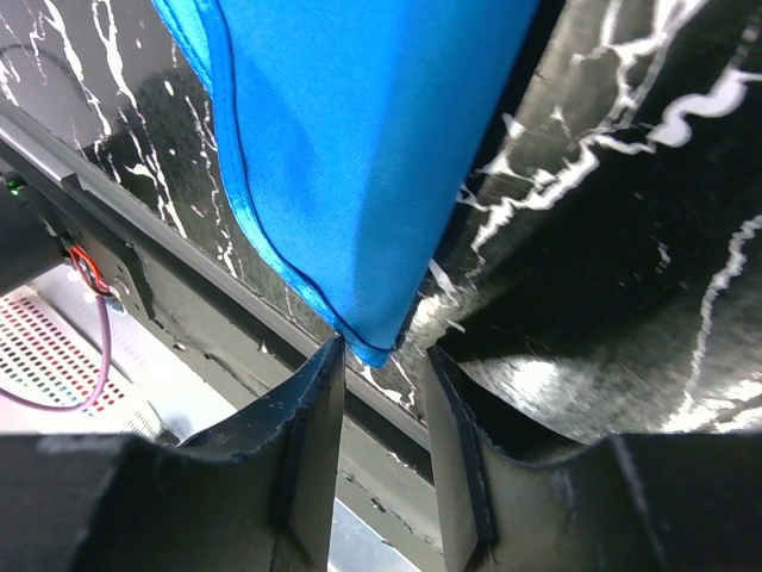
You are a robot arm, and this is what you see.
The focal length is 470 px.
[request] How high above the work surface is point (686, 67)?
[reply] It's 0.0 centimeters up.
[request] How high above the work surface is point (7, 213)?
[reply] Its height is 3.2 centimeters.
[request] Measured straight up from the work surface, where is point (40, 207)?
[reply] It's 1.5 centimeters up.
